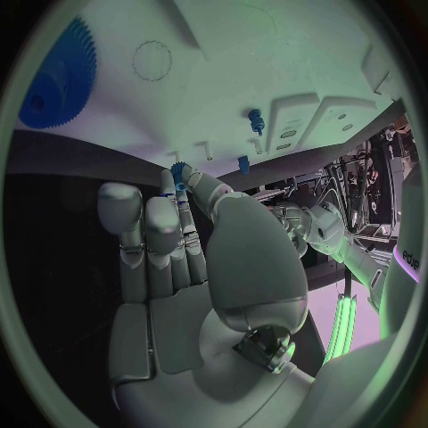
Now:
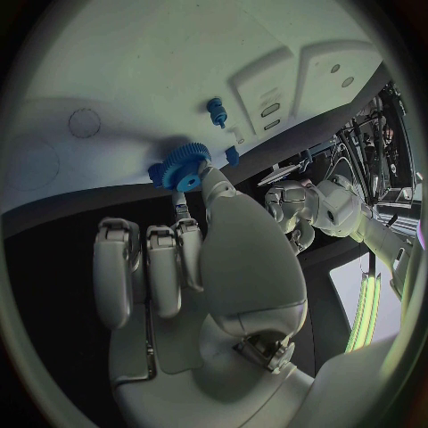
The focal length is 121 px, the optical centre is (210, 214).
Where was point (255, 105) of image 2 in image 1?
[281, 127]
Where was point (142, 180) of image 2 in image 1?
[159, 162]
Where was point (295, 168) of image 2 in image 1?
[280, 192]
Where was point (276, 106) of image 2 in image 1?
[293, 133]
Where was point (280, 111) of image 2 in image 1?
[293, 138]
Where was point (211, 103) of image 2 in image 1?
[254, 113]
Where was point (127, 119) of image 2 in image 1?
[192, 87]
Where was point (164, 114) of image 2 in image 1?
[220, 103]
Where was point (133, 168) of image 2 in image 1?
[161, 143]
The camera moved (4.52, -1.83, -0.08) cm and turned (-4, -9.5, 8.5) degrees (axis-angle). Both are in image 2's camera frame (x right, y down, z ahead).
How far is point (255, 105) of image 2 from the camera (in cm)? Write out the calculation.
Match in image 1: (281, 127)
Lens distortion: too large to triangulate
Depth by eye ≈ 10.1 cm
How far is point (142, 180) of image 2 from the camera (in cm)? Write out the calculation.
Match in image 1: (159, 162)
Lens distortion: too large to triangulate
Depth by eye ≈ 15.0 cm
